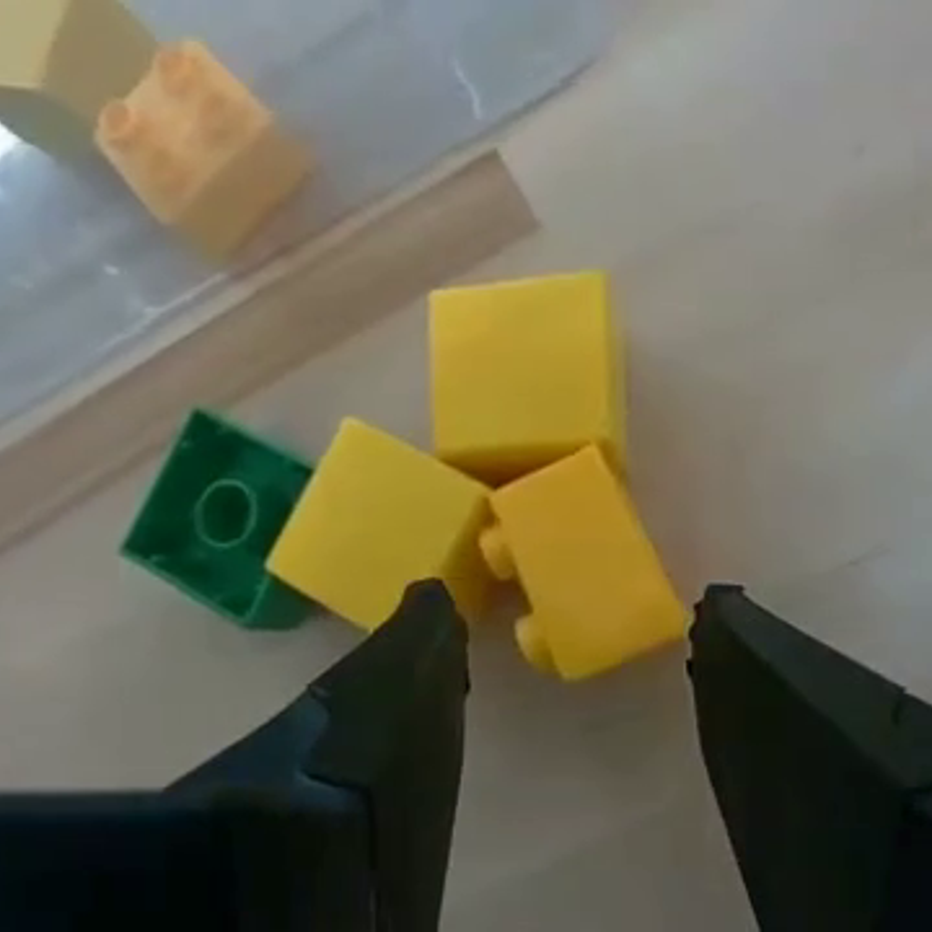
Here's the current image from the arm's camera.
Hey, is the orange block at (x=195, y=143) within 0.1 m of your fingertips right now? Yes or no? No.
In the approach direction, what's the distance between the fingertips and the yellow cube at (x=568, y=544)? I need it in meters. 0.021 m.
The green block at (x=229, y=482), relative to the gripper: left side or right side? Left.
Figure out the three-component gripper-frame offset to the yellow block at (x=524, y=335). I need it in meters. Left 0.007 m, then up 0.029 m, then forward 0.042 m.
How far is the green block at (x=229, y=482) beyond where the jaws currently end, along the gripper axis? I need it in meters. 0.050 m.
